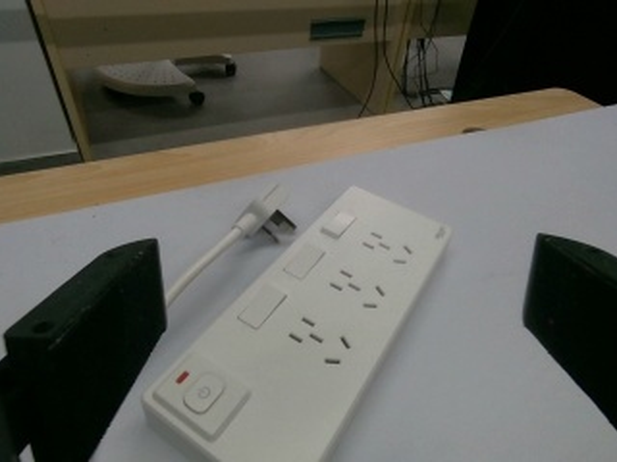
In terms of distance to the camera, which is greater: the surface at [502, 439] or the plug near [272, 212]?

plug near [272, 212]

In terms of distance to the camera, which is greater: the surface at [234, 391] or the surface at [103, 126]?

surface at [103, 126]

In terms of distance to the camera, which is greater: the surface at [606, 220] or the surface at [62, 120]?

surface at [62, 120]

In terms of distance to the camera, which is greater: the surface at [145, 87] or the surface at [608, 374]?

surface at [145, 87]

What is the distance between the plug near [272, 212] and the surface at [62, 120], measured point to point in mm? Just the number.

1298

